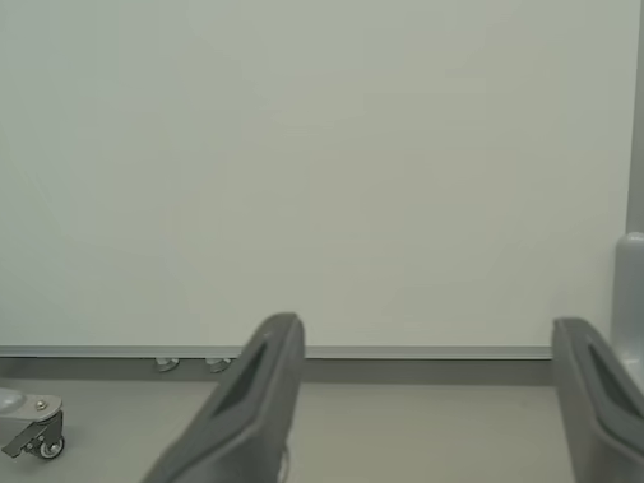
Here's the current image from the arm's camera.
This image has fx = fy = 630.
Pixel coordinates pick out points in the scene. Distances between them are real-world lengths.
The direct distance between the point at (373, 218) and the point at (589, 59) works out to 12 inches.
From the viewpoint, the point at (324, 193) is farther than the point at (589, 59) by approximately 6 inches.
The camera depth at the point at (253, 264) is 32 inches.
